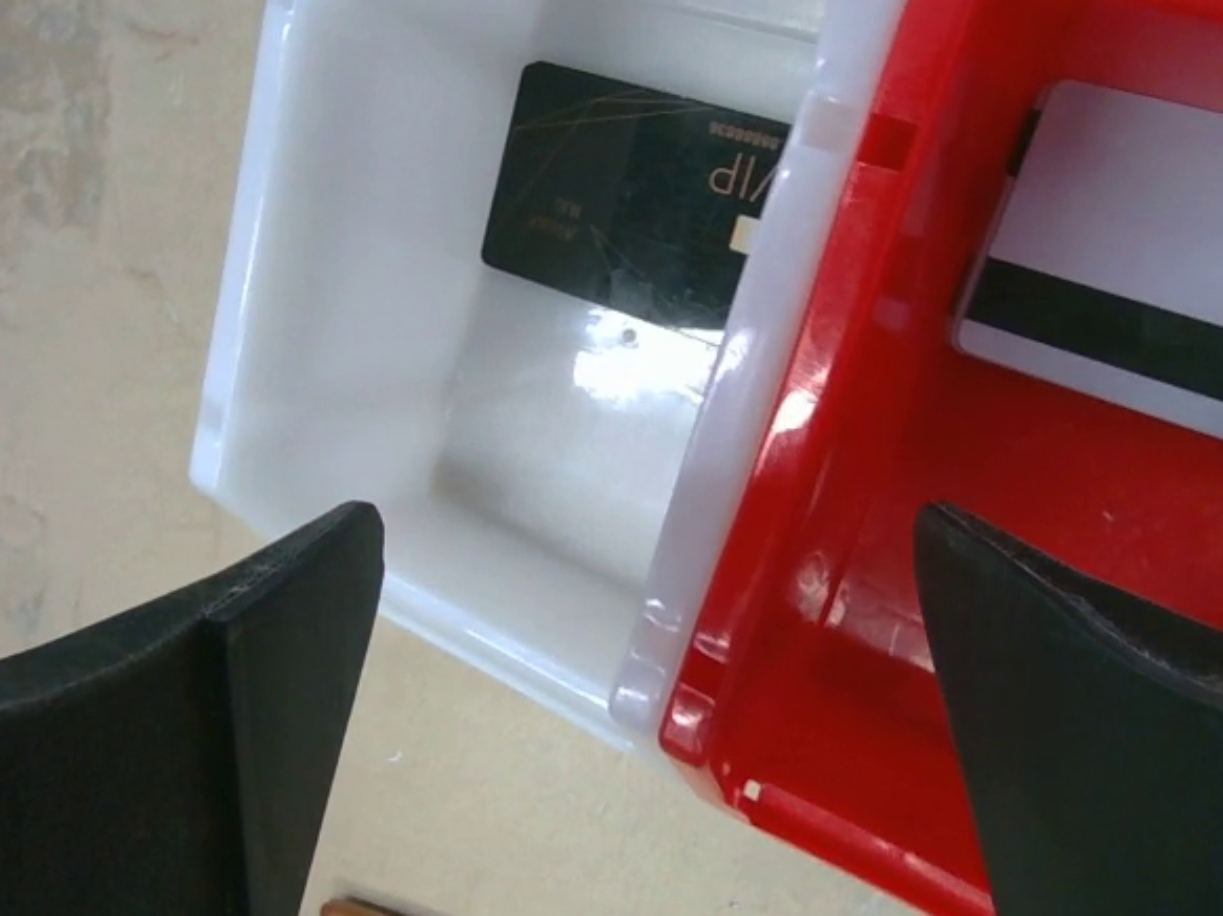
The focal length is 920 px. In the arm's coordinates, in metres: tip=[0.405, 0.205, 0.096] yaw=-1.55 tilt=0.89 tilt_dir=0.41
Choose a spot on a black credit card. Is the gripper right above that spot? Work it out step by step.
Black credit card: at (635, 179)
Where the gripper would land: (659, 514)
Offset right in the picture ≈ -0.041 m
Offset up in the picture ≈ 0.071 m
Picture right, in the arm's axes = (cos(yaw), sin(yaw)) = (cos(-1.55), sin(-1.55)) = (0.021, -1.000)
Picture up, in the arm's axes = (-sin(yaw), cos(yaw)) = (1.000, 0.021)
Move = offset right * picture right + offset up * picture up = -0.041 * (0.021, -1.000) + 0.071 * (1.000, 0.021) = (0.070, 0.042) m
Target = tip + move = (0.405, 0.205) + (0.070, 0.042) = (0.475, 0.247) m
Distance to move = sqrt(0.070^2 + 0.042^2) = 0.082 m
Lined up (within 0.02 m)? 0.082 >= 0.02, so no
